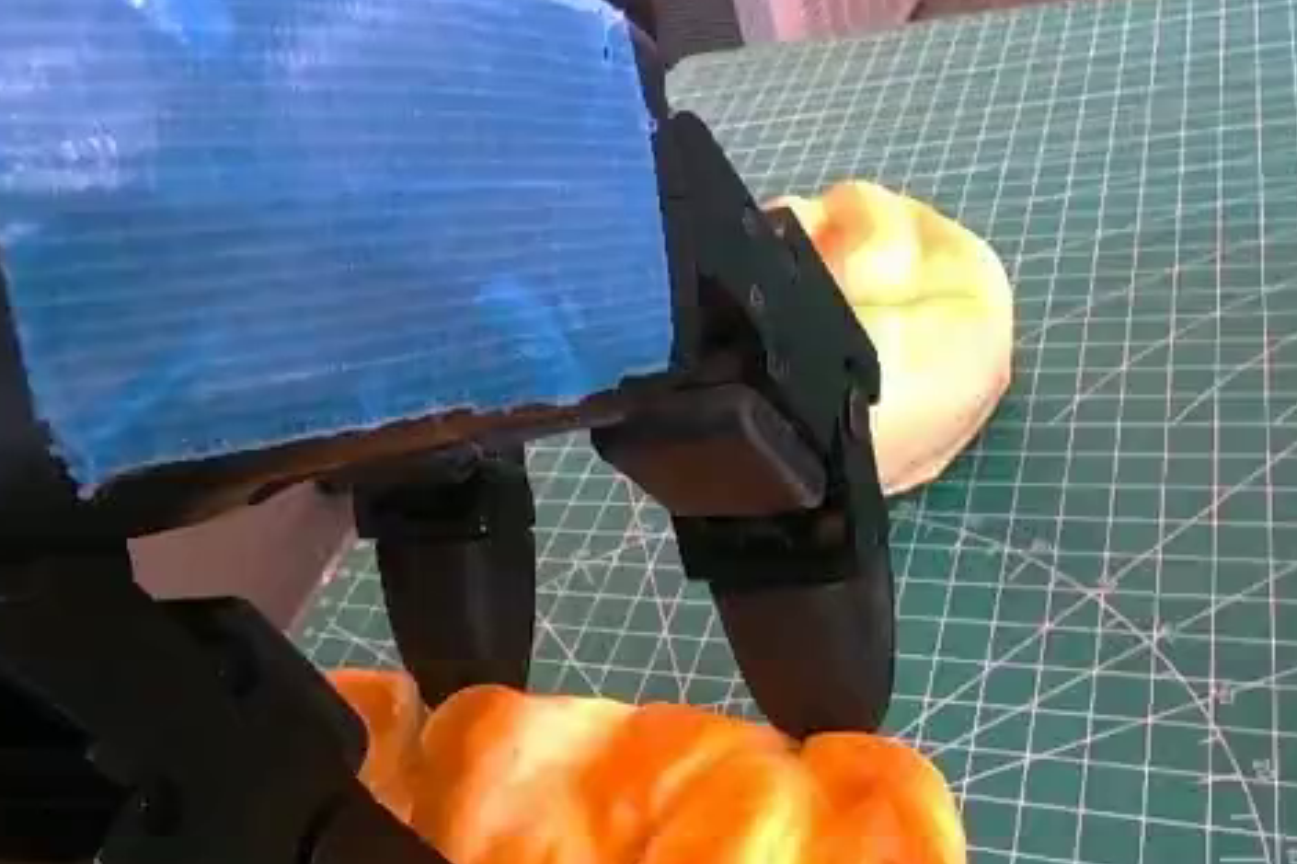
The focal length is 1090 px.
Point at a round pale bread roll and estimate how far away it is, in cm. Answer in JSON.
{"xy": [920, 321], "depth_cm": 21.9}
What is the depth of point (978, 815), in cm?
18.3
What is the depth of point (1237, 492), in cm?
21.3
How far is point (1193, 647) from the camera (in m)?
0.193
